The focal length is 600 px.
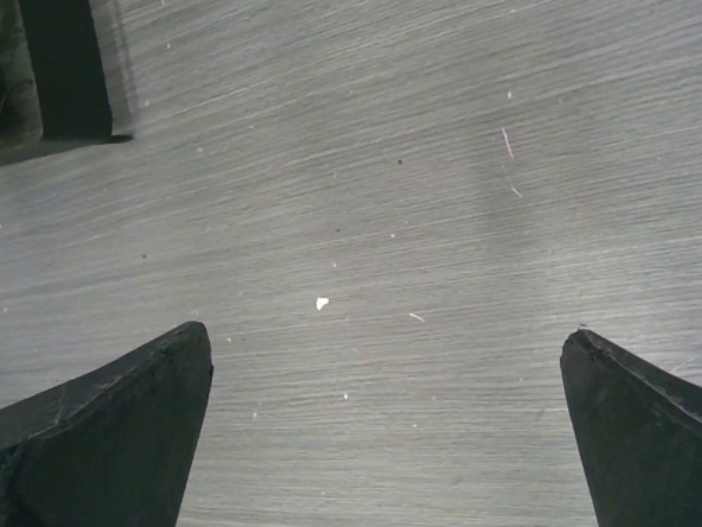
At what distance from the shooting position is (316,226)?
14.94 inches

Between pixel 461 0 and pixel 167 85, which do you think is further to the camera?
pixel 167 85

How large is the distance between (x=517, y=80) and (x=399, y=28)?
7.3 centimetres

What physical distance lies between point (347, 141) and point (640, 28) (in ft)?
0.55

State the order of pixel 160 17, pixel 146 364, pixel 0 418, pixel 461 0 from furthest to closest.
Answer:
pixel 160 17 > pixel 461 0 > pixel 146 364 > pixel 0 418

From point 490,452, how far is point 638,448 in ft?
0.88

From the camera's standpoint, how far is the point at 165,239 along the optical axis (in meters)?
0.44

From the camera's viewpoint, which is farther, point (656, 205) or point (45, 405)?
point (656, 205)

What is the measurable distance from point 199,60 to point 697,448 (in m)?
0.38

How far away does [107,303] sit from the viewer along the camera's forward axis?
0.48 meters

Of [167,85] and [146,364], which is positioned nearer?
[146,364]

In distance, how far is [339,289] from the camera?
0.38 metres

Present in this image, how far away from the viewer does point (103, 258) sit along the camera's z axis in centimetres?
47.1

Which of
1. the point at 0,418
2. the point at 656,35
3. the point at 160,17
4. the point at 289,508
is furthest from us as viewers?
the point at 289,508

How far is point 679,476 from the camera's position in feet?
0.28

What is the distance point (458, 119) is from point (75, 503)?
0.28m

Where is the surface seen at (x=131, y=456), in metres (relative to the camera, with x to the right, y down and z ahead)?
(-0.038, 0.034, 0.107)

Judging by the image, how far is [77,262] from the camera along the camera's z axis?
1.595ft

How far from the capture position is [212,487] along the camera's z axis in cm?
46.5

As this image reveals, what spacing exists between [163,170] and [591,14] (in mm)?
290

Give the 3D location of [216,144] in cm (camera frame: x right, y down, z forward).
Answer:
(-8.7, -7.8, 40.3)

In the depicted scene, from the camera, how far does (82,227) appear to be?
0.48 m

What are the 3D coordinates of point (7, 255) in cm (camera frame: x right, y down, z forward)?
(-28.5, -0.6, 52.3)
